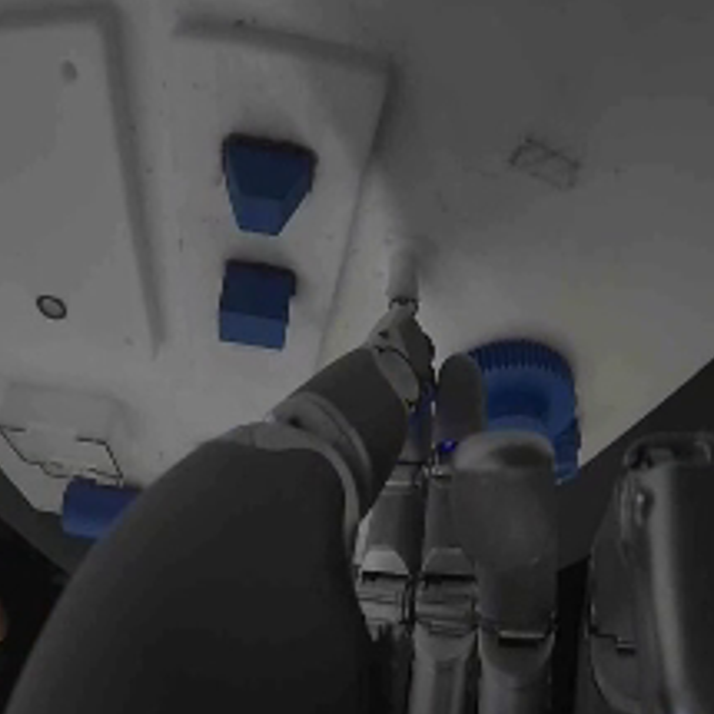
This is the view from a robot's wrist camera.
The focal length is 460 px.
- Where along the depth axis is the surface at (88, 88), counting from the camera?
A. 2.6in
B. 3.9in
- B
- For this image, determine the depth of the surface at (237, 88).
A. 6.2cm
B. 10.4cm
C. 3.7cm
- B
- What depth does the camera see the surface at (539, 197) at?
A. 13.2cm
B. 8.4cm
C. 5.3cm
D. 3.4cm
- A
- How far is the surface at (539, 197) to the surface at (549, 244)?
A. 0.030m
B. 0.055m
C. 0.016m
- C
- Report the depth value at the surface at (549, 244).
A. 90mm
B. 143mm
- B
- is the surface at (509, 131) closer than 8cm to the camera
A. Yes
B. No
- B
